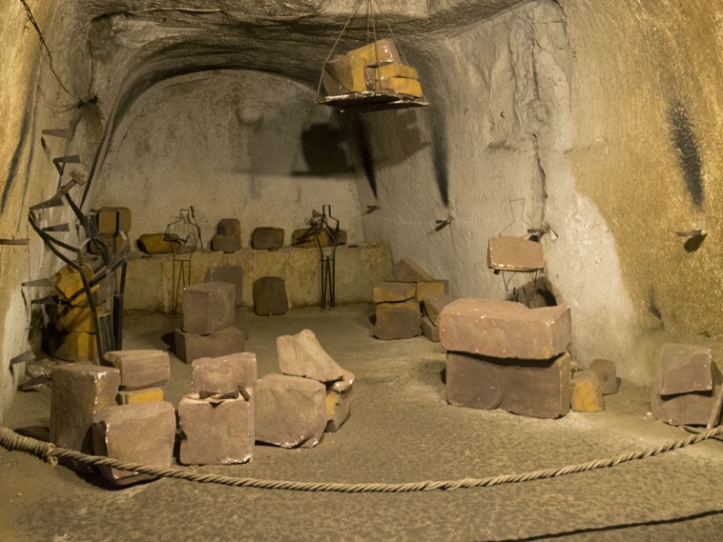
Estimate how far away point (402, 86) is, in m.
5.73
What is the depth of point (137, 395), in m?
4.44
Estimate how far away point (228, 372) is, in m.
4.49
